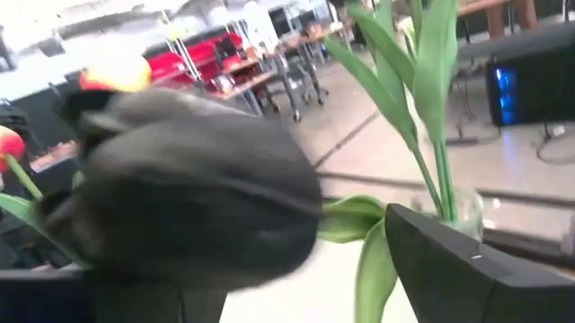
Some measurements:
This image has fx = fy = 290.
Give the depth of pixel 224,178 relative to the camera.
2.5 inches
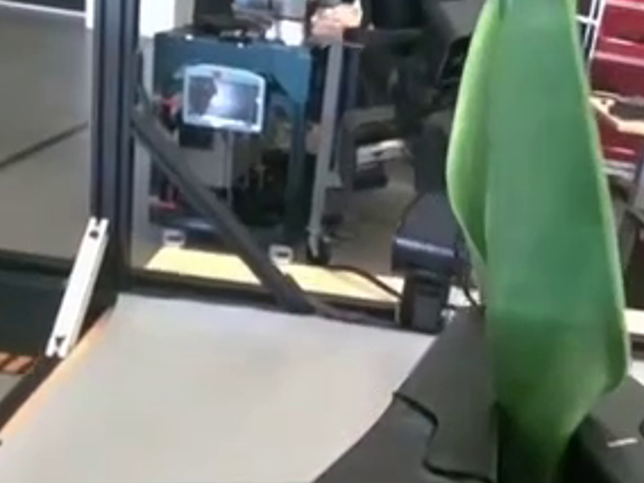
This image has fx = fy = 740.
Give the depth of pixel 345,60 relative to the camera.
109.9 inches
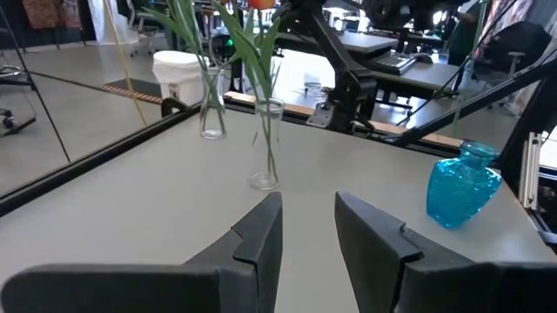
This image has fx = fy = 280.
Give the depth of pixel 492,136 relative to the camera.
122.9 inches
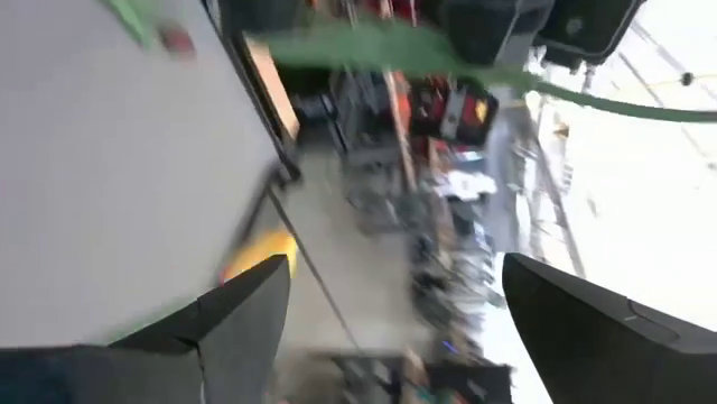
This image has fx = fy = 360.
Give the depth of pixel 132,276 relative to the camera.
17.9 inches
